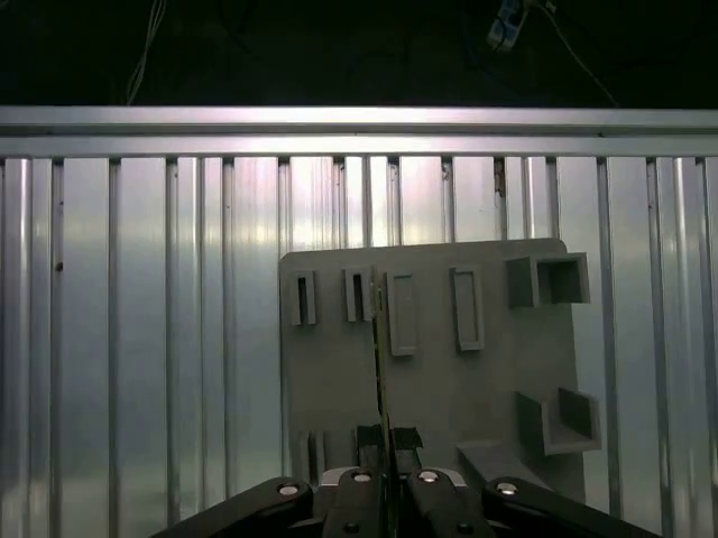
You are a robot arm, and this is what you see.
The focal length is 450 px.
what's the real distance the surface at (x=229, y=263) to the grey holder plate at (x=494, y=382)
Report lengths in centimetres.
21
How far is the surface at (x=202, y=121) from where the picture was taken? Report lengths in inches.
12
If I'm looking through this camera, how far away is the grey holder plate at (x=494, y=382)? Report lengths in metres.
0.31
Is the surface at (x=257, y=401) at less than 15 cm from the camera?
no
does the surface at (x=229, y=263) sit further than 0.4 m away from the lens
no
